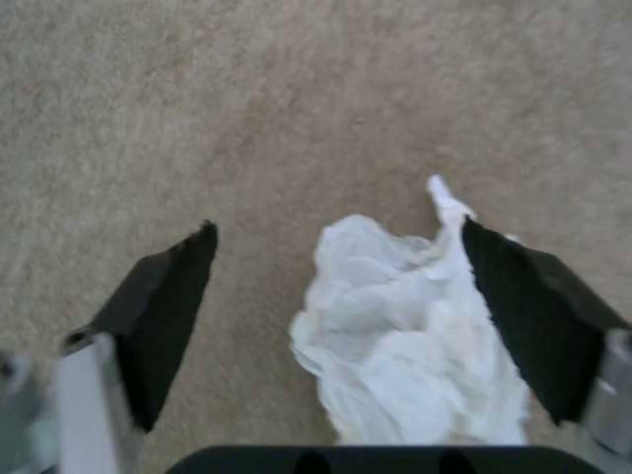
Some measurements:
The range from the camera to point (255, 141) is 19 centimeters.
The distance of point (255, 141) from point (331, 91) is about 5 centimeters.
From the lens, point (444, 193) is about 17 centimeters away.
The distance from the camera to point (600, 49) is 18 centimeters.
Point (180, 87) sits 21 centimeters from the camera.
